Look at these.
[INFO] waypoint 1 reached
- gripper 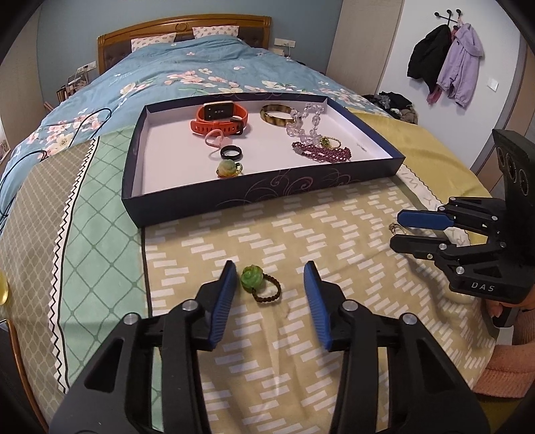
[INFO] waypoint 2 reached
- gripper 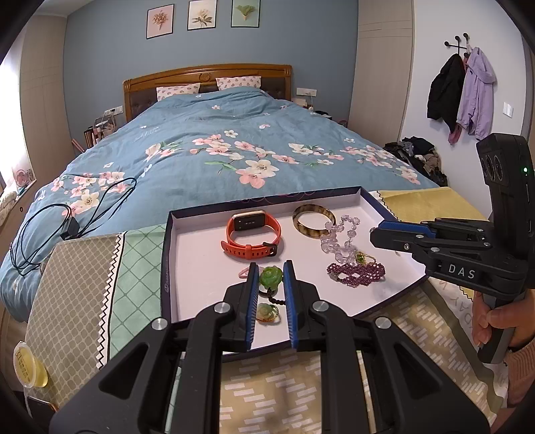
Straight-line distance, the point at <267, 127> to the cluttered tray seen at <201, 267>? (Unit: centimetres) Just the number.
98.2
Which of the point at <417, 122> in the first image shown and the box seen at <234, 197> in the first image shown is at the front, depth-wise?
box seen at <234, 197> in the first image shown
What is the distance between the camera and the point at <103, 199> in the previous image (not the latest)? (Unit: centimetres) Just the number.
14.5
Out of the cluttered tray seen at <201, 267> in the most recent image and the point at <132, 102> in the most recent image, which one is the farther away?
point at <132, 102> in the most recent image
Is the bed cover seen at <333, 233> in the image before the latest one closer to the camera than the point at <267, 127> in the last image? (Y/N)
Y
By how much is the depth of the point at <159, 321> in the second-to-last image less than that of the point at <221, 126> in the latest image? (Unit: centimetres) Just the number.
82.3
